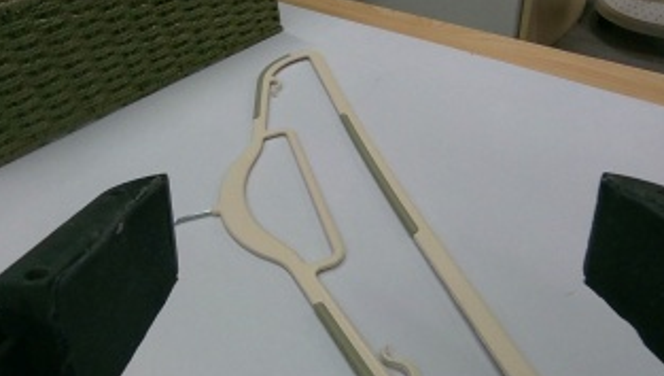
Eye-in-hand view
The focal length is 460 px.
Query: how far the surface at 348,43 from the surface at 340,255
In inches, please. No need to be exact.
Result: The segment joining the surface at 348,43 and the surface at 340,255 has a length of 12 in.
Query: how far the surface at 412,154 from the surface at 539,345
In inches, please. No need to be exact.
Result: The segment joining the surface at 412,154 and the surface at 539,345 has a length of 7 in.
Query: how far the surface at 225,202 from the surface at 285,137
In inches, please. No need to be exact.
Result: The segment joining the surface at 225,202 and the surface at 285,137 has a length of 3 in.
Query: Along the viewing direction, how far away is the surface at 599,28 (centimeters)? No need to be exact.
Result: The surface at 599,28 lies at roughly 176 cm from the camera.
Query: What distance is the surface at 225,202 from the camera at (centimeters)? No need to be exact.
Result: The distance between the lens and the surface at 225,202 is 33 cm.
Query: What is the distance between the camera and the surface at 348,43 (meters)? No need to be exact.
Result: The distance between the lens and the surface at 348,43 is 0.51 m.
